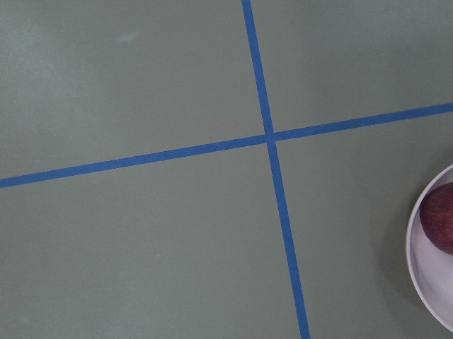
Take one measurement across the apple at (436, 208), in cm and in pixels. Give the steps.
Actual size ≈ 5.9 cm
Opposite edges: (436, 188), (436, 246)
Apparent size = 246 - 188 = 58 px
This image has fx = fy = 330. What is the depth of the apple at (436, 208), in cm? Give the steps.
Distance from the camera = focal length · actual size / apparent size = 330 · 5.9 / 58 = 33.6 cm
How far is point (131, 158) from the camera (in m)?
0.372
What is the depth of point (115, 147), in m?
0.372
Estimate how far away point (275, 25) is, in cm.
37.2
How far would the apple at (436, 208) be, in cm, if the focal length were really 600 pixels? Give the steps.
Distance from the camera = focal length · actual size / apparent size = 600 · 5.9 / 58 = 61.0 cm
